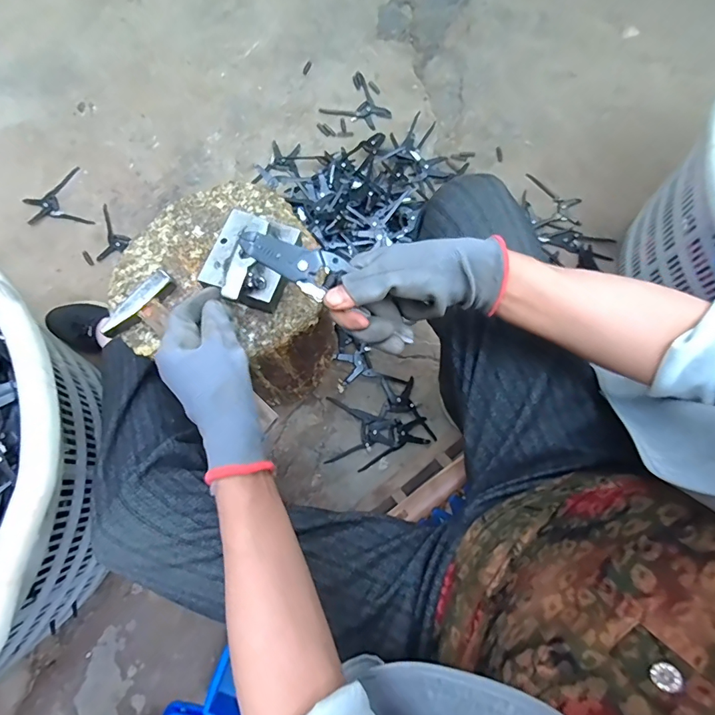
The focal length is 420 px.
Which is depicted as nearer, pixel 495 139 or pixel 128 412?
pixel 128 412

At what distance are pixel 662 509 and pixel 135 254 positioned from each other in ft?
1.782

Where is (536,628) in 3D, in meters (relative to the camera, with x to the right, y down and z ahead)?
(0.106, 0.160, 0.251)

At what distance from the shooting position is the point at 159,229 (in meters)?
0.504

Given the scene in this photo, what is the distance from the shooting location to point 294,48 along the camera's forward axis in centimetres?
97.5

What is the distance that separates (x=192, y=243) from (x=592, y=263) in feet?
2.484

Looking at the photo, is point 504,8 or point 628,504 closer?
point 628,504

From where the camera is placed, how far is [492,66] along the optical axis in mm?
944

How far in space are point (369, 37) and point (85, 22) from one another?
0.673 meters

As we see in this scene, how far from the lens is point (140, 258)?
49.2cm

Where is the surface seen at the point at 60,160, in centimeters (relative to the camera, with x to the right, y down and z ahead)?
(-63.6, -42.2, 91.0)

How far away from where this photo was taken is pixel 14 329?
44.1cm

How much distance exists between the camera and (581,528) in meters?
0.289

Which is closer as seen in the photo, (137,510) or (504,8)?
(137,510)

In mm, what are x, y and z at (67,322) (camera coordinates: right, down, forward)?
(-497, -60, 728)

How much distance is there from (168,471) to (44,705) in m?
0.532

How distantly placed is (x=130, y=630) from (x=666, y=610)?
0.789 metres

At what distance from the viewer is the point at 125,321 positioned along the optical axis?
1.472ft

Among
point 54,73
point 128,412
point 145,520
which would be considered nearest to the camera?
point 145,520

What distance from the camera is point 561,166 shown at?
2.960ft

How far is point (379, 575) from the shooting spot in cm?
42.6

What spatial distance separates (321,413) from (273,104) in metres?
0.686

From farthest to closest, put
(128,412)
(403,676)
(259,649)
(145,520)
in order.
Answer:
(128,412) → (145,520) → (403,676) → (259,649)
